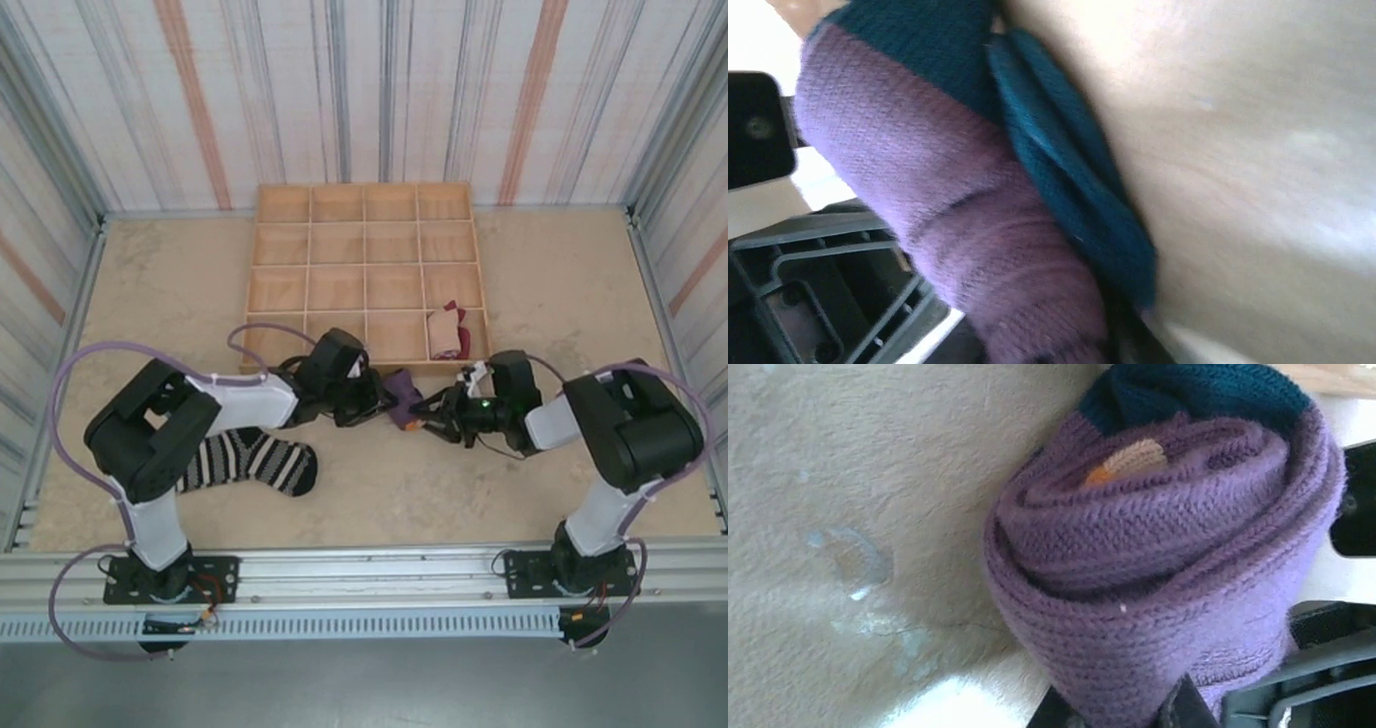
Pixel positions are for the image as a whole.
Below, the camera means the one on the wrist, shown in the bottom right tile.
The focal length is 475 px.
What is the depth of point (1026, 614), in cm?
6.4
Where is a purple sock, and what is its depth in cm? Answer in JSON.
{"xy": [1165, 547], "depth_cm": 6.7}
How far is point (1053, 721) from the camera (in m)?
0.065
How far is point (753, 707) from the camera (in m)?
0.072
